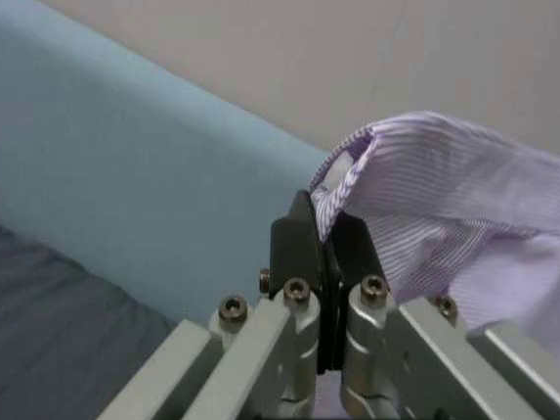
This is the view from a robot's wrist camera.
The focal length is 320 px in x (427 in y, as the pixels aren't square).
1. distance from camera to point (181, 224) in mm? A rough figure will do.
637
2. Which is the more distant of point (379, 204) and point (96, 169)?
point (96, 169)
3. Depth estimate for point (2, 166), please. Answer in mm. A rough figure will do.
692
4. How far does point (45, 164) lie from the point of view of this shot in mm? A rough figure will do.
669
